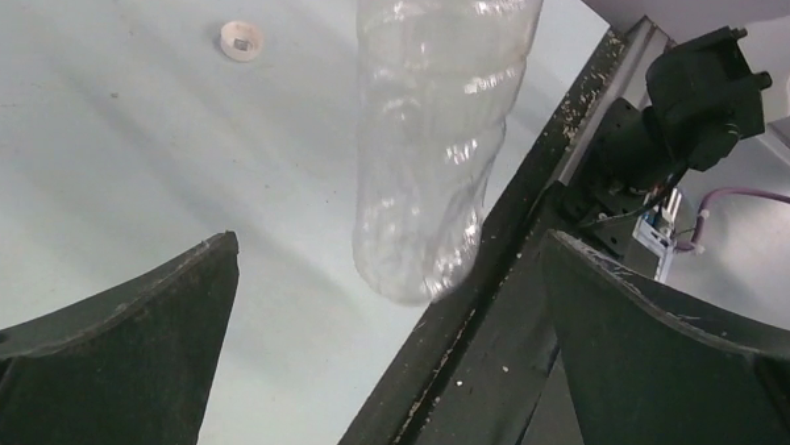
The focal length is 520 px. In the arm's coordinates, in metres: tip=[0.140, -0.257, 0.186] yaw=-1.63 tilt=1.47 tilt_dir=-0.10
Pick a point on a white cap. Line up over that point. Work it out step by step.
White cap: at (241, 38)
Where the gripper would land: (267, 378)
Gap right in the image ≈ -0.053 m
Gap up in the image ≈ 0.243 m
Image right, in the arm's axes = (cos(yaw), sin(yaw)) = (cos(-1.63), sin(-1.63)) = (-0.059, -0.998)
Image up, in the arm's axes = (-sin(yaw), cos(yaw)) = (0.998, -0.059)
Move = gap right × image right + gap up × image up = -0.053 × (-0.059, -0.998) + 0.243 × (0.998, -0.059) = (0.246, 0.039) m
Goal = tip + move = (0.140, -0.257) + (0.246, 0.039) = (0.386, -0.218) m
Distance to move = √(0.246² + 0.039²) = 0.249 m
Already lined up (within 0.02 m)? 0.249 ≥ 0.02, so no
